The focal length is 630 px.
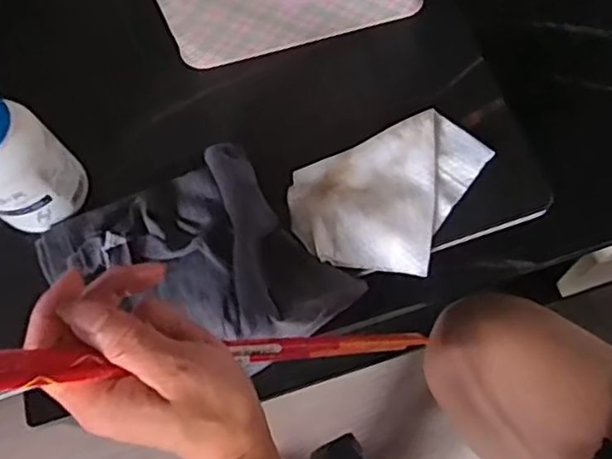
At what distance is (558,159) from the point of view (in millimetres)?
606

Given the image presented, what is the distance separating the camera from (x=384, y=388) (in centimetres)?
84.9

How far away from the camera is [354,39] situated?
50.8cm

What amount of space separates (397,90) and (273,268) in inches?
7.63

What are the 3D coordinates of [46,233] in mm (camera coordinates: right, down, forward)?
(-175, 2, 463)

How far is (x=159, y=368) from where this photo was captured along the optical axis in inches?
12.51

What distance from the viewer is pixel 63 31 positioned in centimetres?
56.8

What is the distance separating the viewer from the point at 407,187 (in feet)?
1.464

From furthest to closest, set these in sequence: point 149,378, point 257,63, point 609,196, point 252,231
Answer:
point 609,196 → point 257,63 → point 252,231 → point 149,378

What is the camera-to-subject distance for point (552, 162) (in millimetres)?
611

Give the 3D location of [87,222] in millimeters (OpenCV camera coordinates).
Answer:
(-148, -6, 461)

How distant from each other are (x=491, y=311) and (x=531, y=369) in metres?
0.060

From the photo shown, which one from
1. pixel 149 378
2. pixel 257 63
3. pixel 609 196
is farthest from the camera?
pixel 609 196

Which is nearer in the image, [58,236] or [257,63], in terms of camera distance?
[58,236]

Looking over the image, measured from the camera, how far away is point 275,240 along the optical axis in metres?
0.426

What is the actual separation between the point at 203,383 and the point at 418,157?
227mm

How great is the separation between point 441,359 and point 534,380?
7.5cm

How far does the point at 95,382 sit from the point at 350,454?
0.458ft

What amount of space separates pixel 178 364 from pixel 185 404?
0.063 ft

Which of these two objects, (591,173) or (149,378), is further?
(591,173)

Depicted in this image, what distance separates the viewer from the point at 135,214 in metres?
0.455

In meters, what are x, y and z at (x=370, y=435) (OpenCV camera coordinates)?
(0.088, 0.270, 0.841)

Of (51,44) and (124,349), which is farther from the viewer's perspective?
(51,44)
